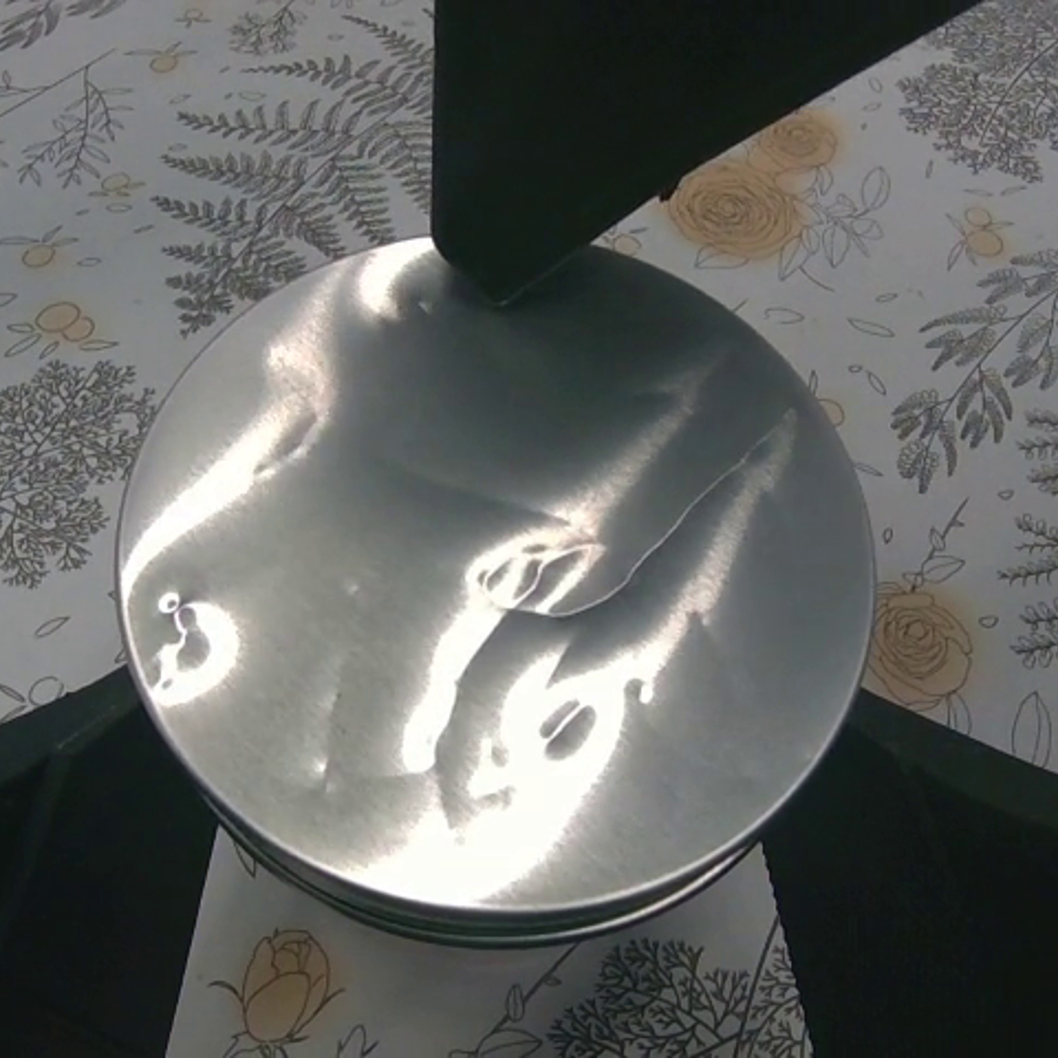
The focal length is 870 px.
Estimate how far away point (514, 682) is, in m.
0.086
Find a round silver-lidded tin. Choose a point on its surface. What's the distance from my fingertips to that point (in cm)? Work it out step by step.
Where the fingertips would meet: at (483, 642), depth ≈ 14.9 cm
Round silver-lidded tin: at (497, 589), depth ≈ 9.0 cm
Ahead = object depth - fingertip depth = 9.0 - 14.9 = -5.9 cm
Right of the fingertips ≈ 0.2 cm
Down from the fingertips ≈ -1.3 cm
Straight-line distance = sqrt(ahead^2 + right^2 + down^2) = sqrt((-5.9)^2 + 0.2^2 + (-1.3)^2) = 6.0 cm
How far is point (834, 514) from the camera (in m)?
0.096
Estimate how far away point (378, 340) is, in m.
0.104
